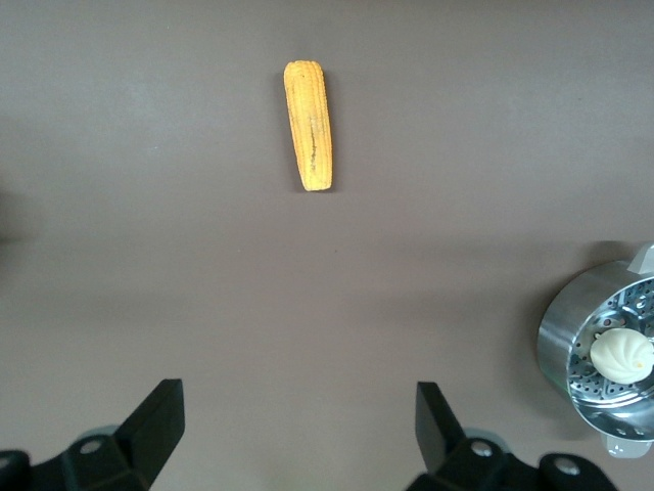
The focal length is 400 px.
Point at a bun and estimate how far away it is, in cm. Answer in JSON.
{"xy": [623, 353], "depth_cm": 55.3}
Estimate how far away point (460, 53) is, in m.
0.502
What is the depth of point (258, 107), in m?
0.512
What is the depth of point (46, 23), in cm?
48.7
